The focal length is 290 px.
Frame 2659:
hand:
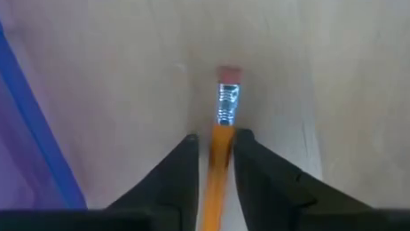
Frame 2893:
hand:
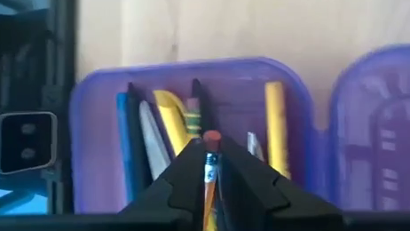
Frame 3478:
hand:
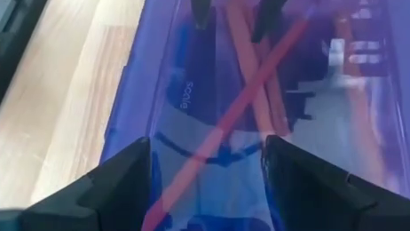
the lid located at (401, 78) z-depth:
171 mm
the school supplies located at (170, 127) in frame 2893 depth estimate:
175 mm
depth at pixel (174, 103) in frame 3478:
168 mm
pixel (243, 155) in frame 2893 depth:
87 mm
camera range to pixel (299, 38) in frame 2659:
82 mm
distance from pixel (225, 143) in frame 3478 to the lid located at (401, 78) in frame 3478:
109 mm
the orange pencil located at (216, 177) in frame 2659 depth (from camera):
101 mm
